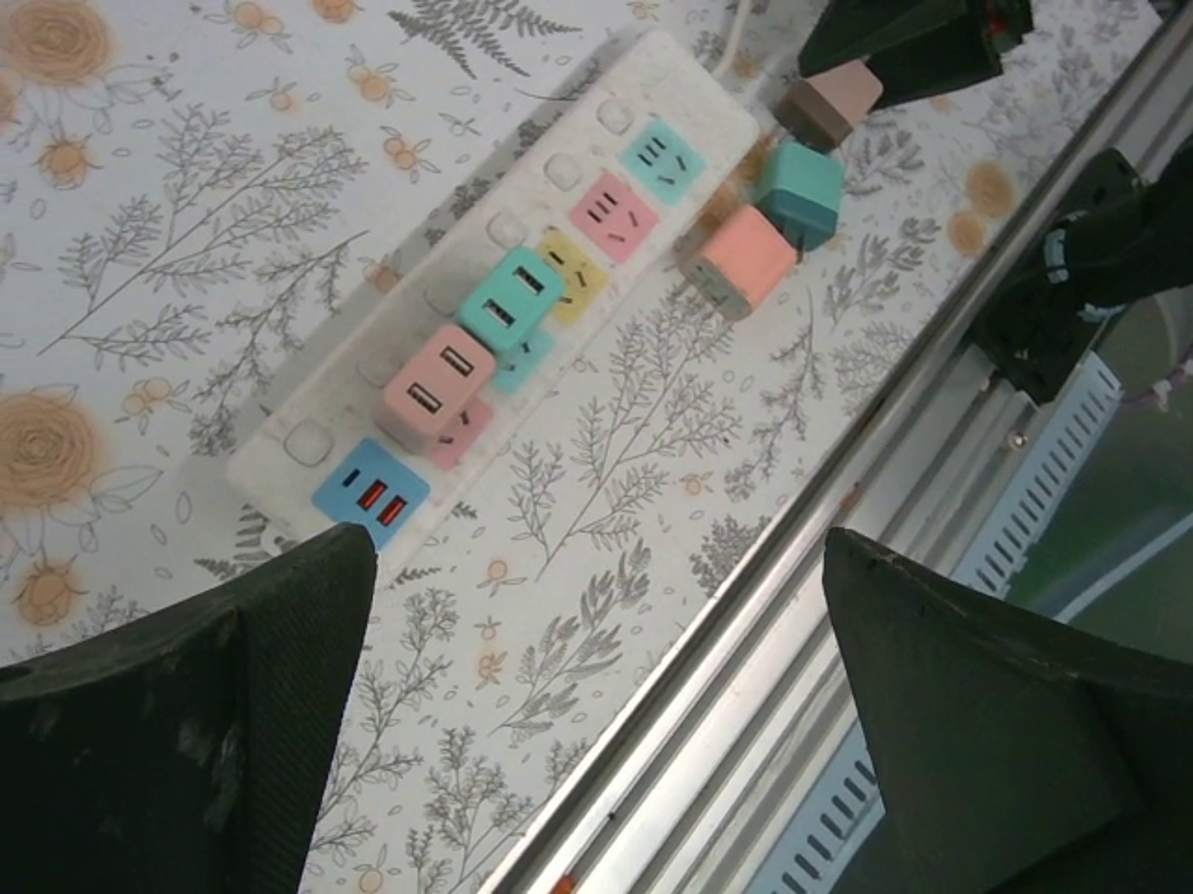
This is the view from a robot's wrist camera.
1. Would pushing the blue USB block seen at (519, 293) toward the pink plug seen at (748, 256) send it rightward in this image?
Yes.
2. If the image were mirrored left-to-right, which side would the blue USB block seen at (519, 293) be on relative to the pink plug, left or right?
Right.
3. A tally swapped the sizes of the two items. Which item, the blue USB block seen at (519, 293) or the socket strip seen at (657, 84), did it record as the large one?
The blue USB block.
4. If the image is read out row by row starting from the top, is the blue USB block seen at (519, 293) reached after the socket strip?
Yes.
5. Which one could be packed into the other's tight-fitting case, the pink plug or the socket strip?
The pink plug.
